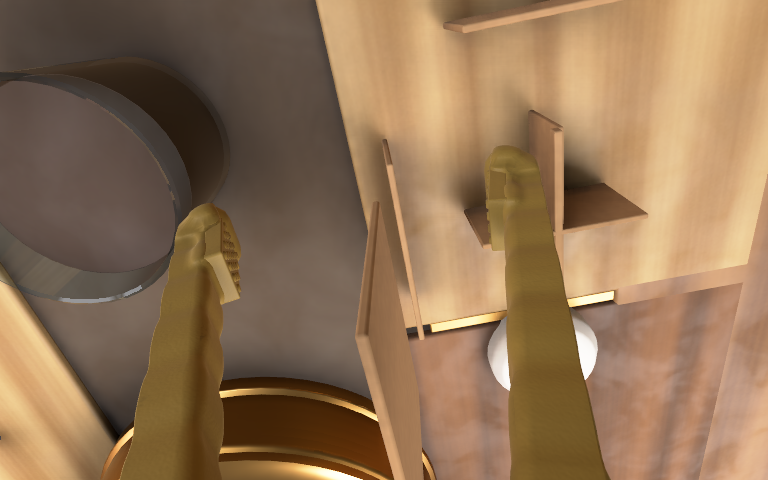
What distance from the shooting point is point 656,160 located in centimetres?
24.5

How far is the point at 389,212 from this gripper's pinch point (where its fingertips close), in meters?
0.08

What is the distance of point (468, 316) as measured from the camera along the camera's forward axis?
288 millimetres

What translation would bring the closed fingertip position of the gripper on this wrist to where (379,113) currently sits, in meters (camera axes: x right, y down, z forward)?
(0.007, -0.050, 0.053)

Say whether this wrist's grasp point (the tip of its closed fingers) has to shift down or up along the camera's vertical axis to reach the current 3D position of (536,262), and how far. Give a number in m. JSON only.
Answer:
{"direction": "down", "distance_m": 0.019}

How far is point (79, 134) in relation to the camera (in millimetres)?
172

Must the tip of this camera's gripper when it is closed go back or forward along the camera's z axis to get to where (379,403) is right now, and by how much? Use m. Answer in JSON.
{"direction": "back", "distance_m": 0.068}

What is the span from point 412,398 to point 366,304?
80 millimetres

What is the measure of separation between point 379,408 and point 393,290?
0.06 m

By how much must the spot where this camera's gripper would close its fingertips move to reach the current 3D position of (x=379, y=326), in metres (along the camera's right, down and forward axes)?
(0.009, 0.036, -0.059)

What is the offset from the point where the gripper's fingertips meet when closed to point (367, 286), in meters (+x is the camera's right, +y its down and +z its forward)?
(0.006, 0.026, -0.061)

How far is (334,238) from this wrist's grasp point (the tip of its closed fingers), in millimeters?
95

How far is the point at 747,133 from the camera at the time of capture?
24.1 cm

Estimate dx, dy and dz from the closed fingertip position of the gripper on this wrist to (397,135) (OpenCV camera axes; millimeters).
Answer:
(17, -40, 59)

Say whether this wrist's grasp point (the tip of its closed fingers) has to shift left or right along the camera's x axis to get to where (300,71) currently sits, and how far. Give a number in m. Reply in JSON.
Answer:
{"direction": "left", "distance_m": 0.032}

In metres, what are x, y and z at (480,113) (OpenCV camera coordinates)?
(0.050, -0.065, 0.228)

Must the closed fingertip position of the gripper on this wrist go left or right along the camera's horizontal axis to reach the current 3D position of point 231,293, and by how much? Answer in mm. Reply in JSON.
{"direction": "left", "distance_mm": 39}

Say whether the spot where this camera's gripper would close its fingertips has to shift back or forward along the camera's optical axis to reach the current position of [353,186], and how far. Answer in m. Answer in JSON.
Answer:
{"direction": "forward", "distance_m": 0.078}

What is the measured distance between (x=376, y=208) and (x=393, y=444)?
75 mm

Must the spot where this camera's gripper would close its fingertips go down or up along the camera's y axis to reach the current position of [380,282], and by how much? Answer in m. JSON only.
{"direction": "down", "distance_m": 0.026}
